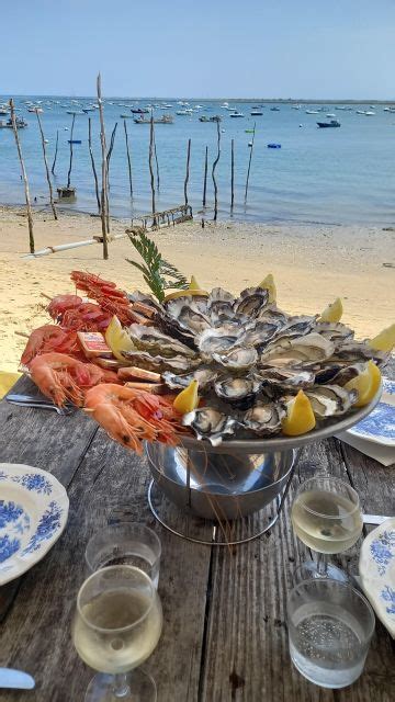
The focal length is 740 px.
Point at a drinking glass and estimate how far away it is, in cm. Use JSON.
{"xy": [117, 633], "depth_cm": 63.6}
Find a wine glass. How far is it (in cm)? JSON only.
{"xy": [326, 523], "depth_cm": 79.8}
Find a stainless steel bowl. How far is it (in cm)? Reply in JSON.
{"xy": [218, 479], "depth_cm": 91.1}
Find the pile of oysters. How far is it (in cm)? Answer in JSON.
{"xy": [247, 360], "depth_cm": 84.9}
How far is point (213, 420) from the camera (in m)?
0.780
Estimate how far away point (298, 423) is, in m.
0.762
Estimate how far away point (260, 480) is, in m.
0.899
